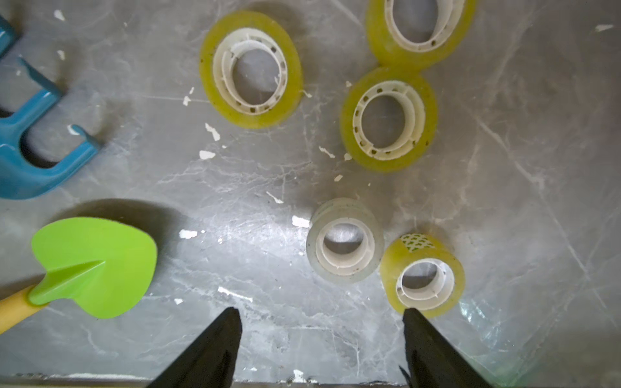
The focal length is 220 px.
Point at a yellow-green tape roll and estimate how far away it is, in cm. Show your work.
Position in the image: (244, 31)
Opposite edges: (202, 82), (298, 56)
Size in pixels = √((298 - 202)² + (82 - 56)²) = 99 px
True size ≈ 4.8 cm
Depth = focal length · true size / size in pixels = 220 · 4.8 / 99 = 10.7 cm
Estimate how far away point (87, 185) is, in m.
0.141
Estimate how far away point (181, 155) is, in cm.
13.4
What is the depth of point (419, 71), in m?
0.119
